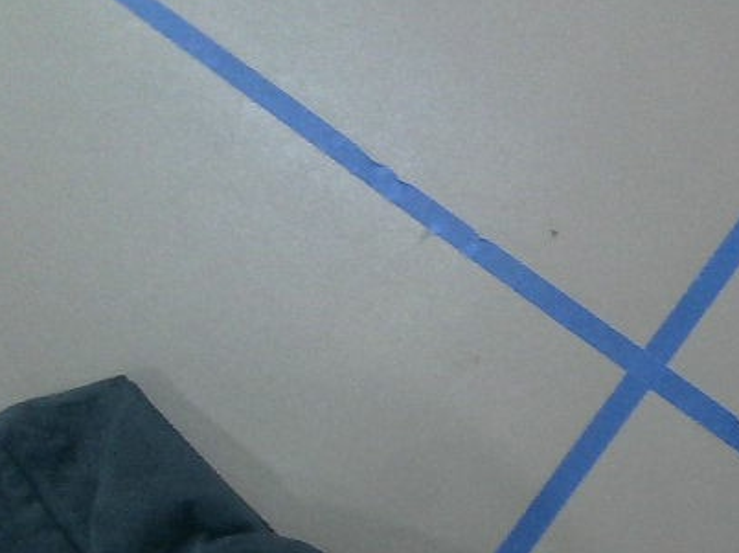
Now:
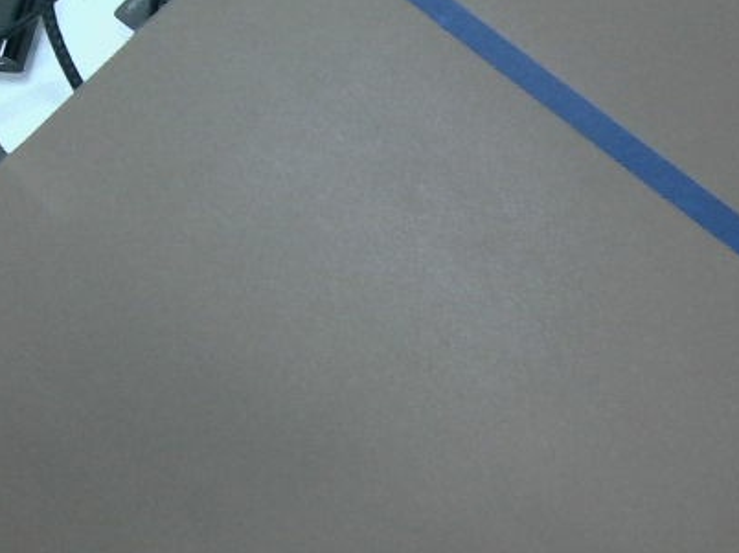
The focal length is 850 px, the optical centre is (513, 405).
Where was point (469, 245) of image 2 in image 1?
[53, 107]
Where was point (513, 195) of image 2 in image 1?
[83, 65]
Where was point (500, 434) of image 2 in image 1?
[81, 248]
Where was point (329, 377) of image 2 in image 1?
out of view
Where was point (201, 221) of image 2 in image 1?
out of view
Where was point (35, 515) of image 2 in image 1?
out of view
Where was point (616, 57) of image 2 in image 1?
out of view
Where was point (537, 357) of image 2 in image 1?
[105, 188]
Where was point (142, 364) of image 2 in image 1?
out of view
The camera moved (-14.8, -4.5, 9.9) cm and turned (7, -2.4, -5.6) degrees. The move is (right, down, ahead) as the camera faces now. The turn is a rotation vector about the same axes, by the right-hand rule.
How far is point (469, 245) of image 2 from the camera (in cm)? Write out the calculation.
In image 1: (53, 107)
Lens distortion: small
Corrected for the turn = (53, 107) rotated by (-7, 2.4, 5.6) degrees = (138, 185)
Disparity in x = 138 - 469 = -331 px
Pixels from centre = 138 - 513 = -375 px
Depth = (focal length × move right - pixels from centre × move ahead) / disparity = (850 × (-14.8) - (-375) × 9.9) / (-331) = (-12580 - (-3712.5)) / (-331) = -8867.5 / (-331) = 26.8 cm
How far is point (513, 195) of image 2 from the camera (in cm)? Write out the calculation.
In image 1: (83, 65)
Lens distortion: small
Corrected for the turn = (83, 65) rotated by (-7, 2.4, 5.6) degrees = (171, 150)
Disparity in x = 171 - 513 = -342 px
Pixels from centre = 171 - 513 = -342 px
Depth = (focal length × move right - pixels from centre × move ahead) / disparity = (850 × (-14.8) - (-342) × 9.9) / (-342) = (-12580 - (-3385.8)) / (-342) = -9194.2 / (-342) = 26.9 cm
